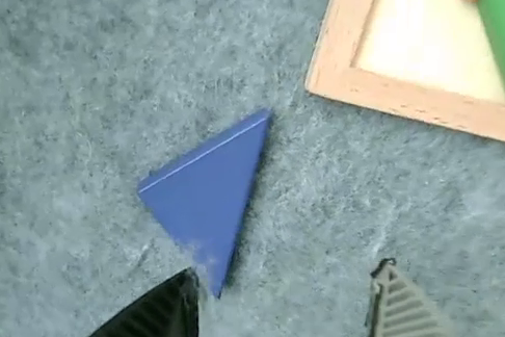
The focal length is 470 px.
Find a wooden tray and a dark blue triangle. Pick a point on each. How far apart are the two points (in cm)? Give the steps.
Wooden tray: at (403, 48), depth ≈ 13.4 cm
Dark blue triangle: at (197, 196), depth ≈ 14.6 cm
Difference across the image ≈ 7.2 cm
Depth difference = 14.6 − 13.4 = 1.2 cm
Distance = √(difference across the image² + depth difference²) = √(7.2² + 1.2²) = 7.3 cm
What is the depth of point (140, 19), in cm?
13.4
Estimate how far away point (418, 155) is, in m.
0.15
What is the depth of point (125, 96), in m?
0.14
